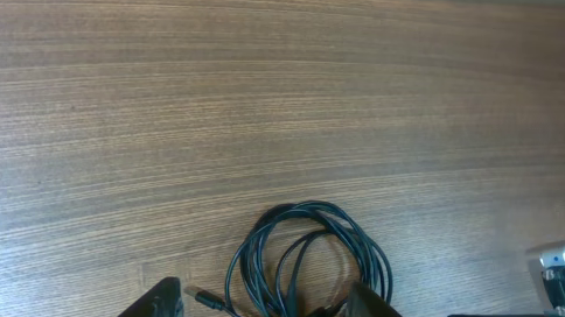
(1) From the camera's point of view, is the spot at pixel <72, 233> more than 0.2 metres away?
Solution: Yep.
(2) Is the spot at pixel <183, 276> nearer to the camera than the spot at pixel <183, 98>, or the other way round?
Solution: The spot at pixel <183, 276>.
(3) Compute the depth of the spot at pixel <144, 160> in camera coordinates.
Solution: ~0.326 metres.
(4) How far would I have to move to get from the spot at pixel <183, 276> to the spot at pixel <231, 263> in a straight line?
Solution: ~0.040 metres.
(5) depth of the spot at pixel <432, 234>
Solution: ~0.391 metres.
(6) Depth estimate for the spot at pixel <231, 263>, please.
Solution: ~0.316 metres.
